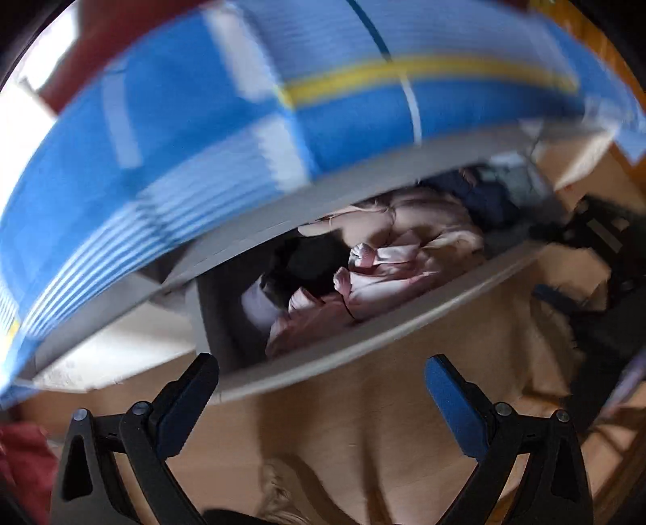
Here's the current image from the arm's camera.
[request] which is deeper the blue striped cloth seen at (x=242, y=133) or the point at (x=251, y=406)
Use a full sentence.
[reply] Of the two, the blue striped cloth seen at (x=242, y=133) and the point at (x=251, y=406), the farther is the point at (x=251, y=406).
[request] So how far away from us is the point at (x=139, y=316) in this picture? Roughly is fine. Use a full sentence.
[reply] Looking through the camera, the point at (x=139, y=316) is about 8 inches away.
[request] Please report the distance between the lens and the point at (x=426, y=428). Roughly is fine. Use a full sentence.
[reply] In this image, the depth of the point at (x=426, y=428) is roughly 13 inches.
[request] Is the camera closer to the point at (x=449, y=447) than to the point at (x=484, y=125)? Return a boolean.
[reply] false
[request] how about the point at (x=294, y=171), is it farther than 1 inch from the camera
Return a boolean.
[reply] true
